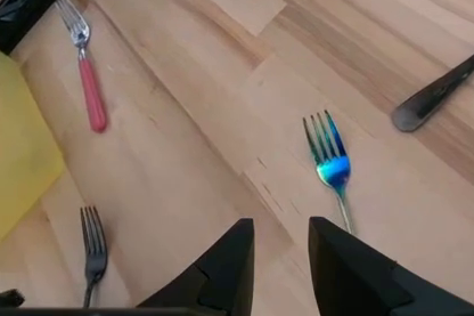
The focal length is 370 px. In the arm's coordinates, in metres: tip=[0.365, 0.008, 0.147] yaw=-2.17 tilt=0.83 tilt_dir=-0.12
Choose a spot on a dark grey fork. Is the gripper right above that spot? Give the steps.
Dark grey fork: at (94, 250)
Spot straight below the gripper: (372, 271)
Gap right in the picture ~ -0.242 m
Gap up in the picture ~ 0.024 m
Picture right, in the arm's axes = (cos(yaw), sin(yaw)) = (cos(-2.17), sin(-2.17)) = (-0.564, -0.826)
Picture up, in the arm's axes = (-sin(yaw), cos(yaw)) = (0.826, -0.564)
Move = gap right * picture right + gap up * picture up = -0.242 * (-0.564, -0.826) + 0.024 * (0.826, -0.564) = (0.156, 0.186) m
New position = tip + move = (0.365, 0.008) + (0.156, 0.186) = (0.521, 0.194) m
Length of the move = sqrt(0.156**2 + 0.186**2) = 0.243 m
Lined up (within 0.02 m)? 0.243 >= 0.02, so no
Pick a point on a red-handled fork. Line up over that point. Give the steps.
Red-handled fork: at (92, 90)
Spot straight below the gripper: (372, 271)
Gap right in the picture ~ -0.271 m
Gap up in the picture ~ 0.196 m
Picture right, in the arm's axes = (cos(yaw), sin(yaw)) = (cos(-2.17), sin(-2.17)) = (-0.564, -0.826)
Picture up, in the arm's axes = (-sin(yaw), cos(yaw)) = (0.826, -0.564)
Move = gap right * picture right + gap up * picture up = -0.271 * (-0.564, -0.826) + 0.196 * (0.826, -0.564) = (0.315, 0.113) m
New position = tip + move = (0.365, 0.008) + (0.315, 0.113) = (0.680, 0.121) m
Length of the move = sqrt(0.315**2 + 0.113**2) = 0.335 m
Lined up already (within 0.02 m)? 0.335 >= 0.02, so no
